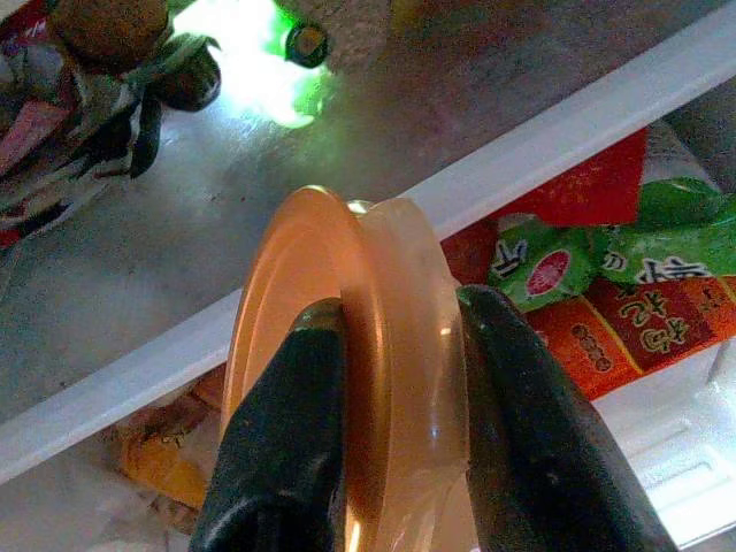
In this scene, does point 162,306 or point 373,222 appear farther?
point 162,306

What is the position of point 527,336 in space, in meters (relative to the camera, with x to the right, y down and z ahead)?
(0.026, 0.010, 0.074)

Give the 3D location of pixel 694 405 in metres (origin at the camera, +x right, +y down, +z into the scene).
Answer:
(0.322, 0.131, 0.453)

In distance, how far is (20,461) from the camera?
241 millimetres

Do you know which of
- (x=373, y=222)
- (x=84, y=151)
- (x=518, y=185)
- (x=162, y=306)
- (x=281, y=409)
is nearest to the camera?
(x=281, y=409)

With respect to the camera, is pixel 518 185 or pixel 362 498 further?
pixel 518 185

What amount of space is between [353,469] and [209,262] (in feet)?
0.67

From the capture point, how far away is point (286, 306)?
177mm

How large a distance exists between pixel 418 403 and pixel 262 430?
26 mm

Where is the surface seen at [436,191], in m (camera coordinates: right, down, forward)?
(0.032, -0.037, 0.212)

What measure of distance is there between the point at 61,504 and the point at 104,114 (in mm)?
282

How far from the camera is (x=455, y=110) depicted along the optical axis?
23.9 cm

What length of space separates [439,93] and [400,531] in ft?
0.74

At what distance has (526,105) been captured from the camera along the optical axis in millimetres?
219

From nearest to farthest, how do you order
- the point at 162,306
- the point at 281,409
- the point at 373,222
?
the point at 281,409, the point at 373,222, the point at 162,306

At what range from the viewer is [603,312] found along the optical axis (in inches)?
11.81

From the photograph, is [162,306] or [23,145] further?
[23,145]

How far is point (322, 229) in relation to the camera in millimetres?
112

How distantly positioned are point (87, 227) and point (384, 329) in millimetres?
352

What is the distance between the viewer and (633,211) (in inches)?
9.96

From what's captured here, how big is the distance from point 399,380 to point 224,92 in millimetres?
376

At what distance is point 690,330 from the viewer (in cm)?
28.4

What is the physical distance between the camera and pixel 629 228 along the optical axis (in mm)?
270
